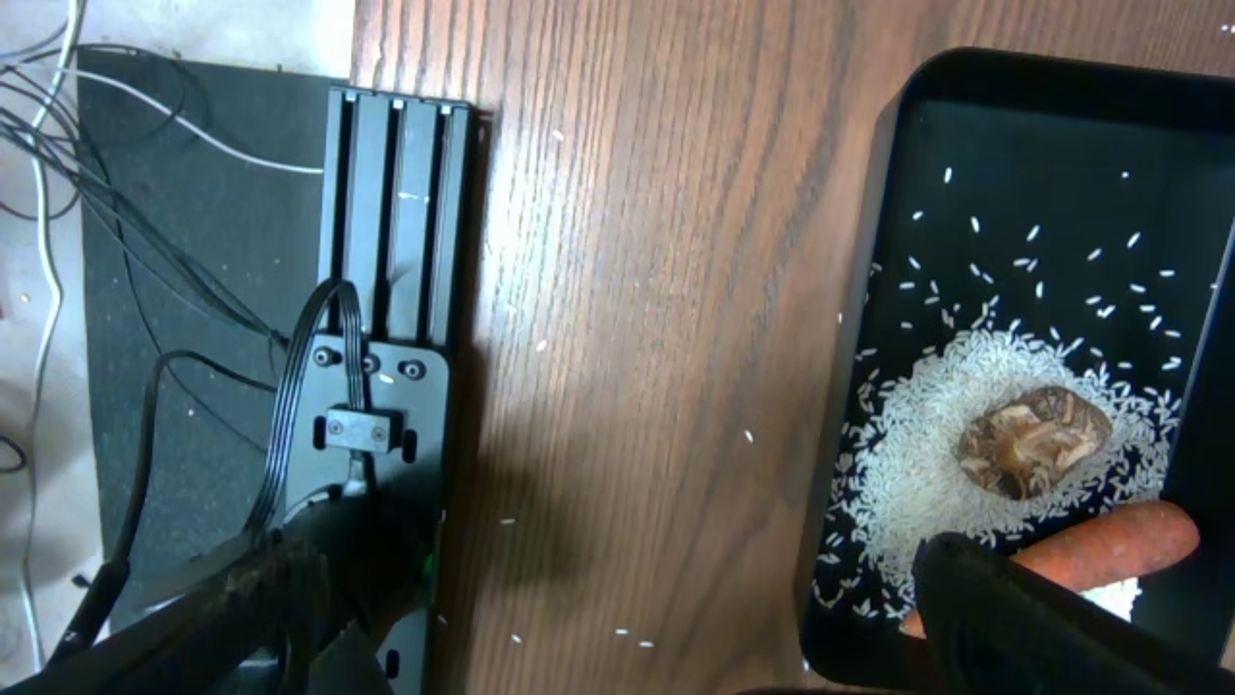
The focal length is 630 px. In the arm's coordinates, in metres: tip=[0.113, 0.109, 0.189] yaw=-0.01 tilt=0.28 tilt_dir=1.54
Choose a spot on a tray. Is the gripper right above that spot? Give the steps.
Tray: at (1070, 147)
Going straight down, the gripper lands at: (617, 345)
Offset right in the image ≈ 0.196 m
Offset up in the image ≈ 0.090 m
Image right, in the arm's axes = (cos(yaw), sin(yaw)) = (cos(-0.01), sin(-0.01)) = (1.000, -0.010)
Image up, in the arm's axes = (-sin(yaw), cos(yaw)) = (0.010, 1.000)
Move = offset right · image right + offset up · image up = 0.196 · (1.000, -0.010) + 0.090 · (0.010, 1.000) = (0.197, 0.088) m
New position = tip + move = (0.113, 0.109) + (0.197, 0.088) = (0.310, 0.197) m
Length of the move = √(0.197² + 0.088²) = 0.216 m
Lined up (within 0.02 m)? 0.216 ≥ 0.02, so no
